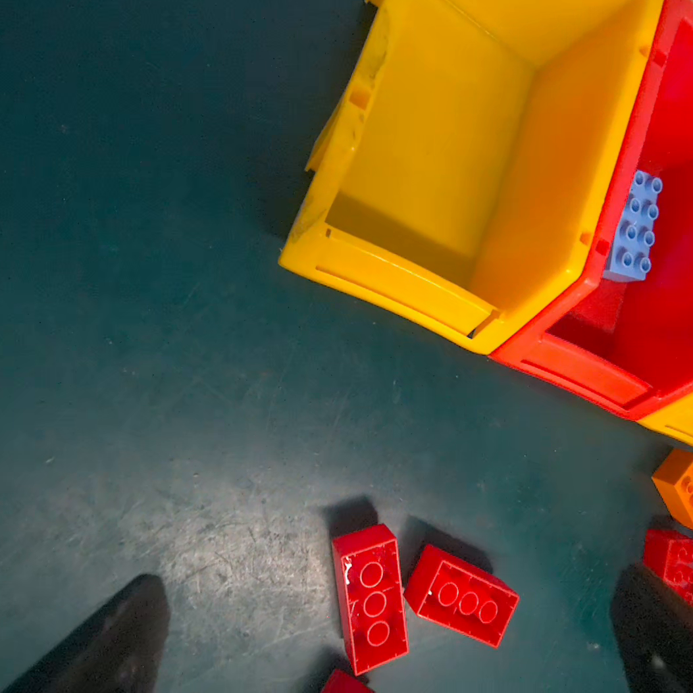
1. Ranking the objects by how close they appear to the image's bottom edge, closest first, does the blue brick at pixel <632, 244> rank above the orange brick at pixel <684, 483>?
No.
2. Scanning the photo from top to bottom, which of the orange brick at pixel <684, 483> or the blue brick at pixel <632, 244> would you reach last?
The orange brick.
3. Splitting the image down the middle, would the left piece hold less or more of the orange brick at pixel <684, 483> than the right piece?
Less.
